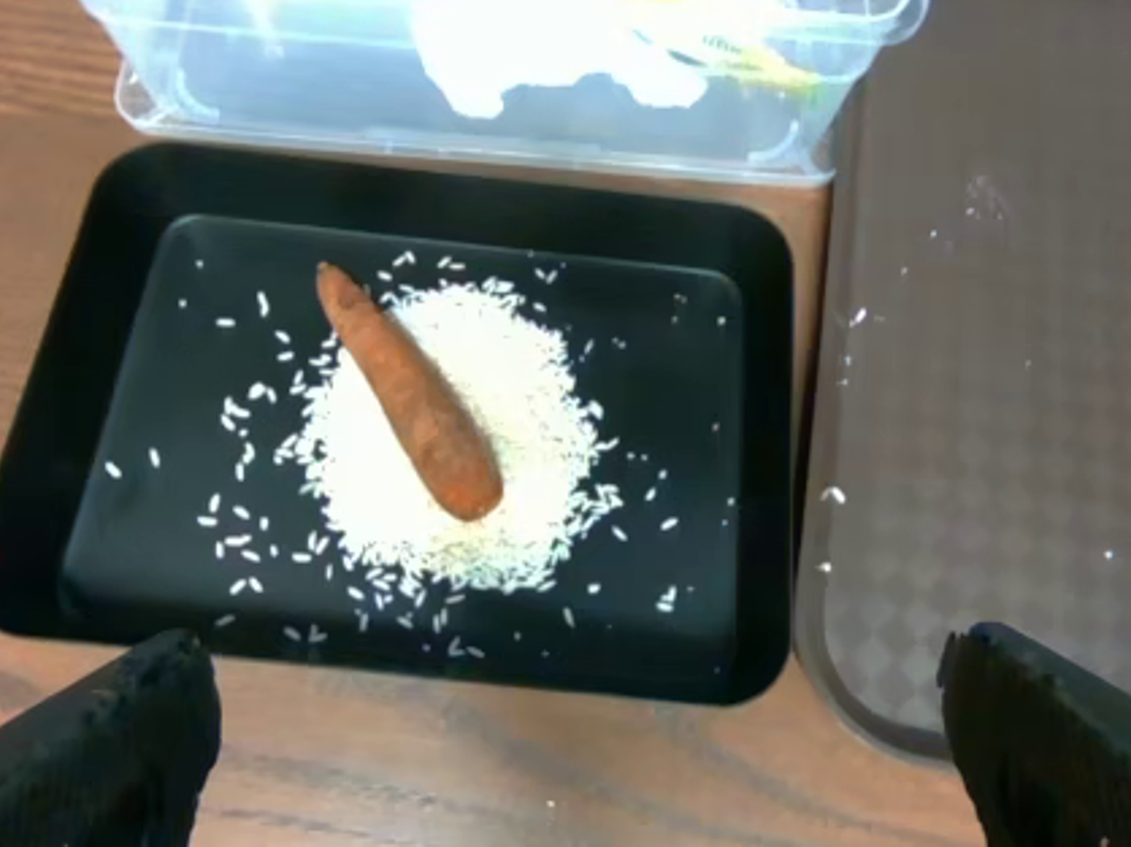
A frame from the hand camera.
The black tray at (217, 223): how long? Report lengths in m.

0.279

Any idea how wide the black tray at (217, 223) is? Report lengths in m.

0.191

